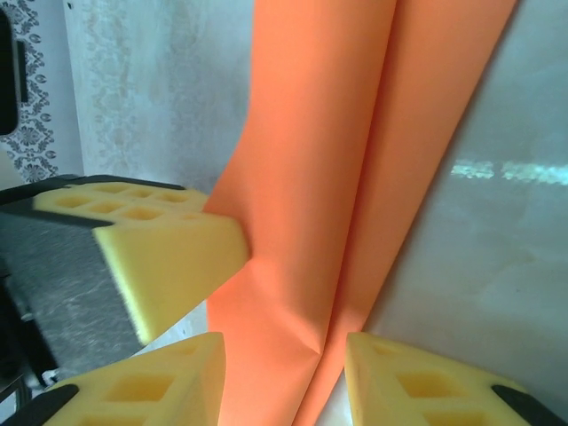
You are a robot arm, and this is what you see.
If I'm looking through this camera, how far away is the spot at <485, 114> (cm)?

6.6 cm

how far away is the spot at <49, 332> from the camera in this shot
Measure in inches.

3.8 in

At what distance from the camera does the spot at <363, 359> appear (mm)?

75 mm

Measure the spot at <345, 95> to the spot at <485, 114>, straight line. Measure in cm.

2.8 cm

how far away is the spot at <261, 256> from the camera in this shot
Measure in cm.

10.4 cm

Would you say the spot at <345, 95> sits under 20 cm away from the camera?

yes

